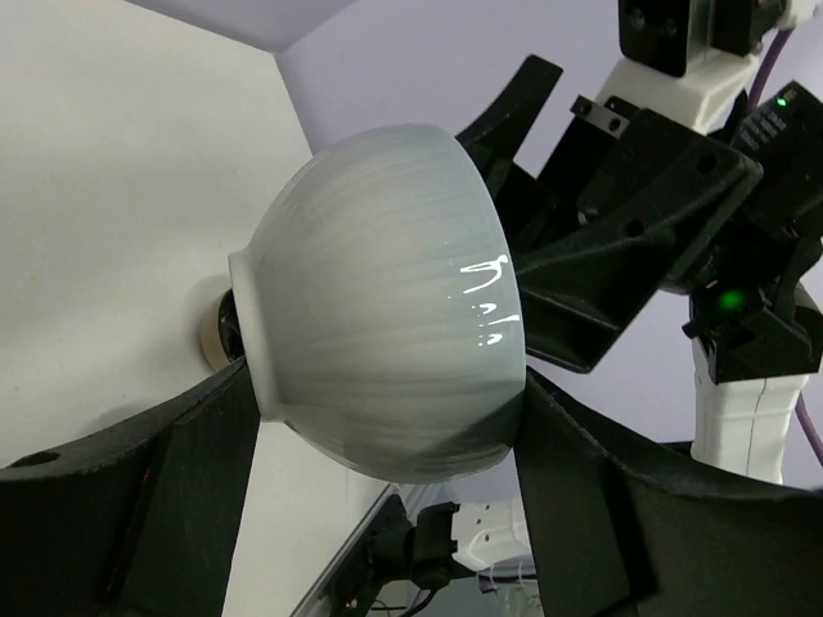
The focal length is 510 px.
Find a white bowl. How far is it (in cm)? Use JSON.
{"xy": [376, 286], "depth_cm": 11.7}
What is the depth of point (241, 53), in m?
0.743
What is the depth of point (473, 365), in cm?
11.7
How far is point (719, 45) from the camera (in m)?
0.212
